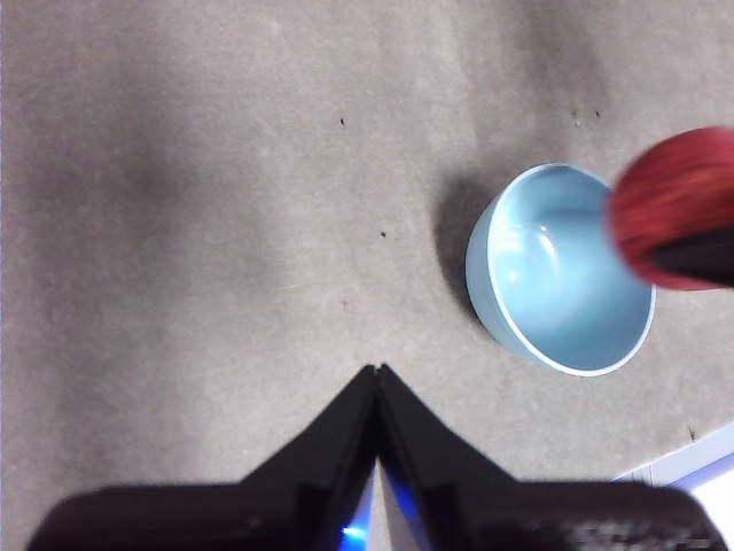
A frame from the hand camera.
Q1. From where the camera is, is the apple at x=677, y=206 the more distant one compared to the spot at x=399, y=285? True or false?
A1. False.

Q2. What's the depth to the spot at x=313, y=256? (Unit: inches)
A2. 11.5 inches or so.

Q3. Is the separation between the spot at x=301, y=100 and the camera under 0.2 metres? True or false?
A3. False.

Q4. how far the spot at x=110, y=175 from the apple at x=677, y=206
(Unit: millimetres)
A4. Around 260 millimetres.

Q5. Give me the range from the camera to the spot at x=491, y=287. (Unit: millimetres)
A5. The spot at x=491, y=287 sits about 266 millimetres away.

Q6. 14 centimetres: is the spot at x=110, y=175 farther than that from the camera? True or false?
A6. True.

